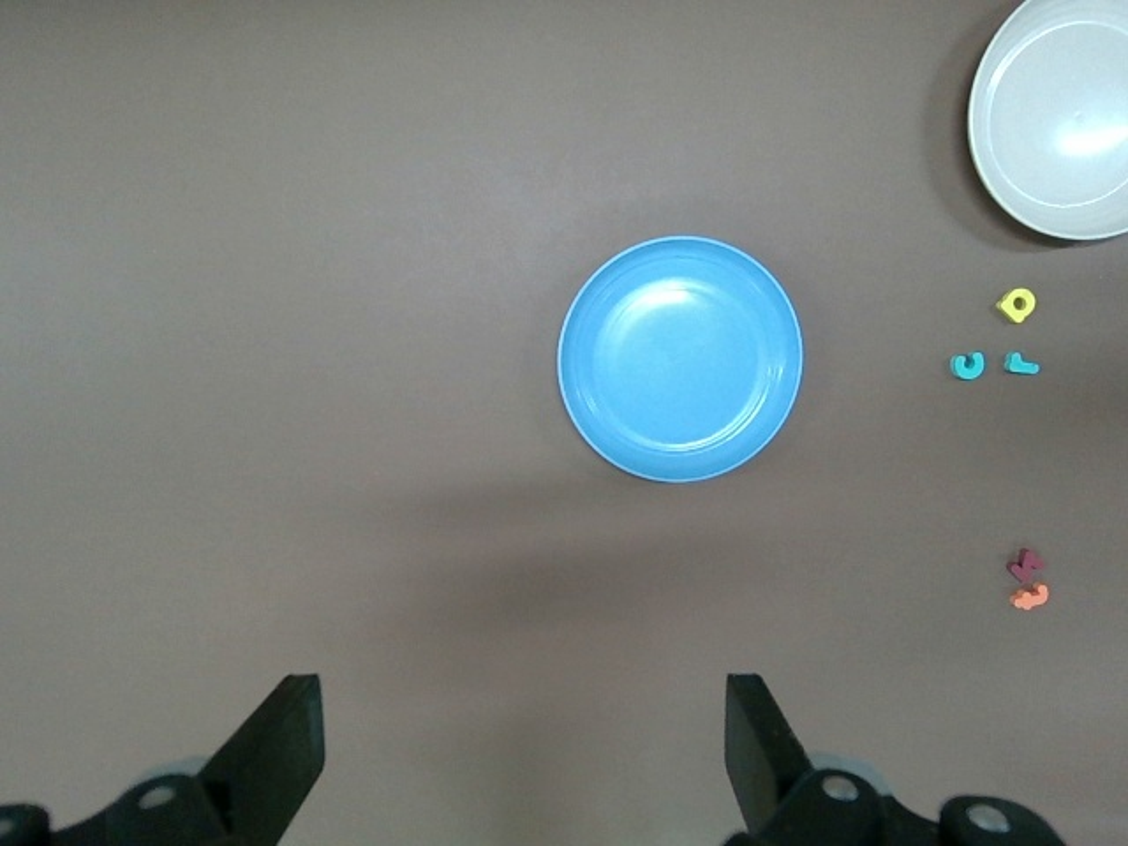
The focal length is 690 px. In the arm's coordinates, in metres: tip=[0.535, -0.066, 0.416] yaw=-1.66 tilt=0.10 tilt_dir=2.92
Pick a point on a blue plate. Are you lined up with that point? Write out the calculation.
Blue plate: pixel (679, 360)
Going straight down, the gripper lands at: (563, 413)
Gap right in the image: about 0.096 m
Gap up in the image: about 0.044 m
Image right, in the arm's axes = (cos(yaw), sin(yaw)) = (cos(-1.66), sin(-1.66)) = (-0.089, -0.996)
Image up, in the arm's axes = (-sin(yaw), cos(yaw)) = (0.996, -0.089)
Move = gap right * image right + gap up * image up = 0.096 * (-0.089, -0.996) + 0.044 * (0.996, -0.089) = (0.035, -0.100) m
New position = tip + move = (0.535, -0.066) + (0.035, -0.100) = (0.570, -0.166) m
Length of the move = sqrt(0.035^2 + (-0.100)^2) = 0.106 m
Lined up (within 0.02 m)? 0.106 >= 0.02, so no
